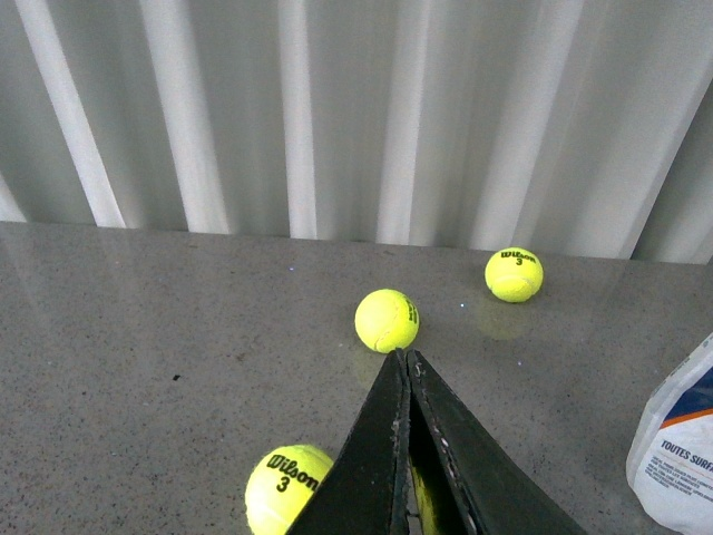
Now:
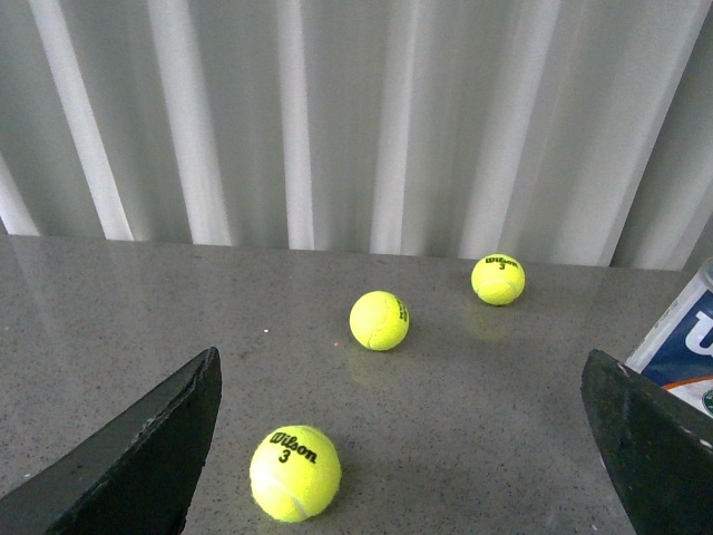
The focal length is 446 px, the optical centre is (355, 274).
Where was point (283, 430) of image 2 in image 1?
[282, 452]
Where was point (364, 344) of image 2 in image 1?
[371, 347]
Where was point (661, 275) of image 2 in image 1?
[685, 270]
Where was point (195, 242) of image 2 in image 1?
[191, 230]
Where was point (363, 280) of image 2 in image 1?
[369, 273]
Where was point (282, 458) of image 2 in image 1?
[280, 487]
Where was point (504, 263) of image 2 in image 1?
[521, 258]
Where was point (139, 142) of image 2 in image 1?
[130, 123]
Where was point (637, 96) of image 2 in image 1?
[673, 75]
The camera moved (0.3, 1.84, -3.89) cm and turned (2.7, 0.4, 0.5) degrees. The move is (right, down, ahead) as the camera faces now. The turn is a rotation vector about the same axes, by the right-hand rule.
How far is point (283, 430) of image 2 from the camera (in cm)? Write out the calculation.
Same point in image 1: (282, 452)
Lens distortion: small
With the camera's turn undone = (282, 452) rotated by (-2.7, -0.4, -0.5) degrees = (279, 478)
Shift in y = 478 − 430 = 48 px
Pixels from centre = 478 − 274 = 204 px
Depth = (focal length × move down − pixels from centre × move ahead) ÷ shift = (446 × 1.84 − 204 × (-3.89)) ÷ 48 = (820.64 − (-793.56)) ÷ 48 = 1614.2 ÷ 48 = 33.6 cm
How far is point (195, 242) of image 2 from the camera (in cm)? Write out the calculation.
Same point in image 1: (191, 230)
Lens distortion: small
With the camera's turn undone = (191, 230) rotated by (-2.7, -0.4, -0.5) degrees = (188, 252)
Shift in y = 252 − 242 = 10 px
Pixels from centre = 252 − 274 = -22 px
Depth = (focal length × move down − pixels from centre × move ahead) ÷ shift = (446 × 1.84 − (-22) × (-3.89)) ÷ 10 = (820.64 − 85.58) ÷ 10 = 735.06 ÷ 10 = 73.5 cm
